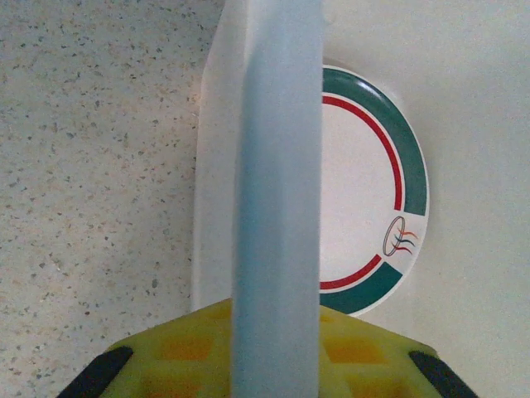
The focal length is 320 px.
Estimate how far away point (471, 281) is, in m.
0.229
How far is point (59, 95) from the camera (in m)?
0.194
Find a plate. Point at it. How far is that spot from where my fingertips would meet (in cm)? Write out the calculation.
Where the fingertips would meet: pixel (269, 317), depth ≈ 9.3 cm
Plate: pixel (374, 211), depth ≈ 25.4 cm
Forward = object depth - fingertip depth = 25.4 - 9.3 = 16.1 cm
Right of the fingertips ≈ 8.5 cm
Down from the fingertips ≈ -2.4 cm
Straight-line distance = √(forward² + right² + down²) = √(16.1² + 8.5² + (-2.4)²) = 18.4 cm
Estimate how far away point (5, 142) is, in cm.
18.2
